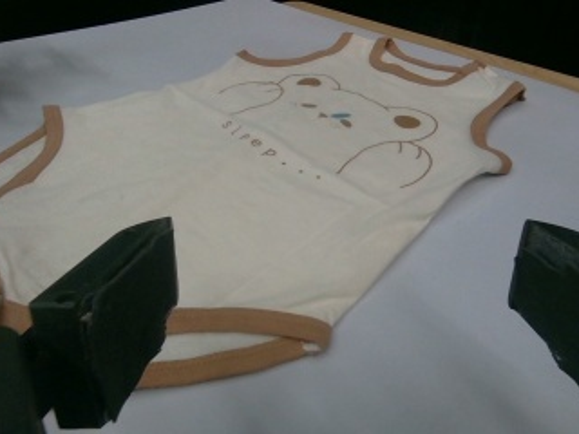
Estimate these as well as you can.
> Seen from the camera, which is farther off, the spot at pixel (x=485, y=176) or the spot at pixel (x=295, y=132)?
spot at pixel (x=295, y=132)
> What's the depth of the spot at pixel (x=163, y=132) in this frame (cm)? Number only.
31
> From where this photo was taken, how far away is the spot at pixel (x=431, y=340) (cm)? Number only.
17
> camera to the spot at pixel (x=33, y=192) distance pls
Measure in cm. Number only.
25
